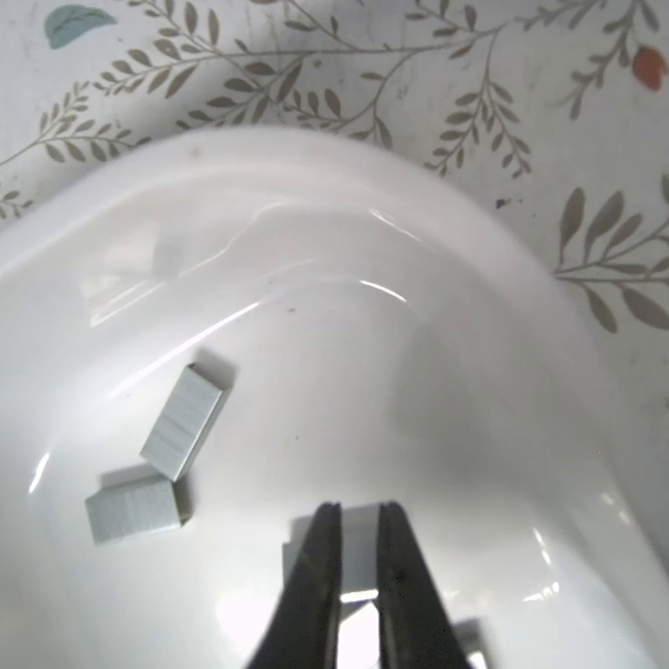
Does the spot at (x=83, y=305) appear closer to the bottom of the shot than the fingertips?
No.
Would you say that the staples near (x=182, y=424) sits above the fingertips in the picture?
Yes.
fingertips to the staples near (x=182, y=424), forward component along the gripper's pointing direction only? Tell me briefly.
About 3.0 centimeters along the axis.
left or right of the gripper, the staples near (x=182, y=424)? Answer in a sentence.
I'd say left.
